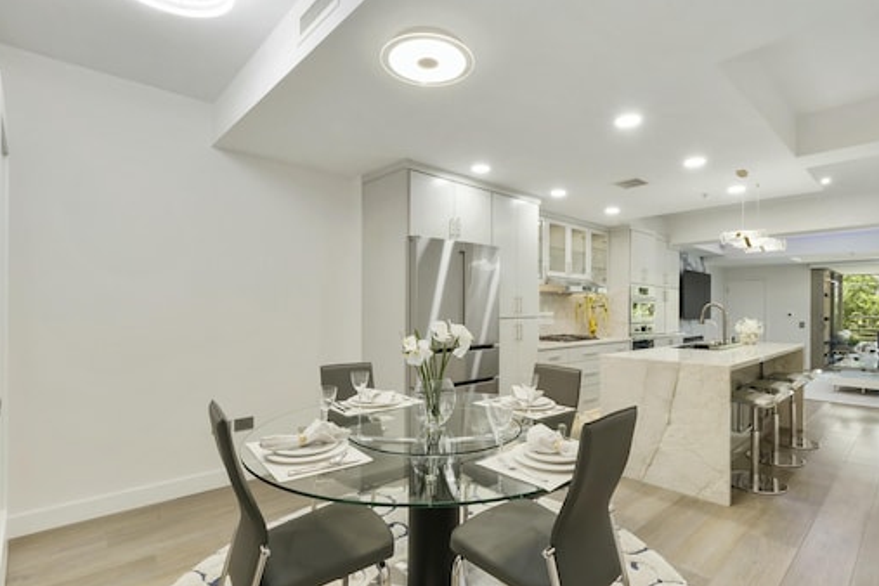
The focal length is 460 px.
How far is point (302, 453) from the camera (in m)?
1.633
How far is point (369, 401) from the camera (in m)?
2.460
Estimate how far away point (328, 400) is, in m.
2.002
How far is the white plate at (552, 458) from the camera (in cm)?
161.4
